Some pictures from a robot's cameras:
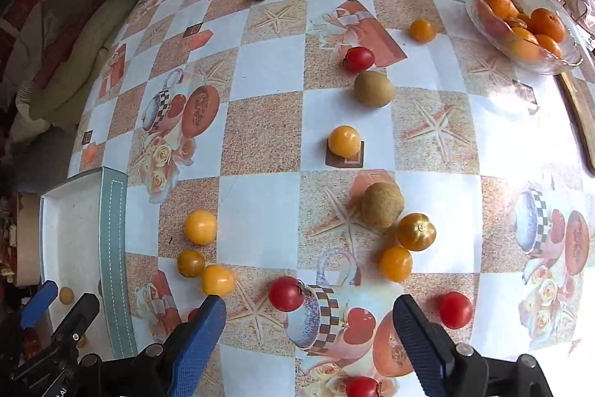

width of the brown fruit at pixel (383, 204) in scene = 24 mm.
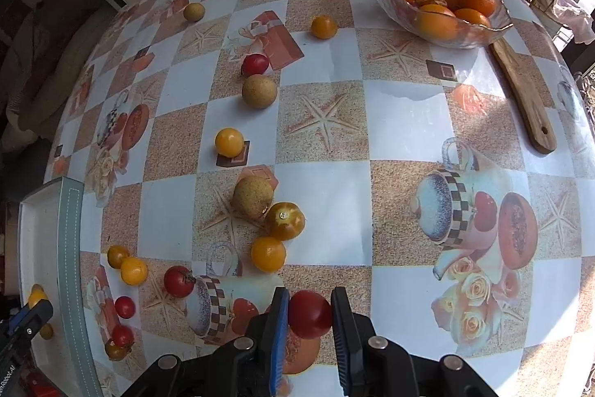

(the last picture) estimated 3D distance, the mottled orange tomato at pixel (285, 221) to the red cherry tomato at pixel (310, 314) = 54 mm.
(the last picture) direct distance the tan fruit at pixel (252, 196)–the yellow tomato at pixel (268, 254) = 34 mm.
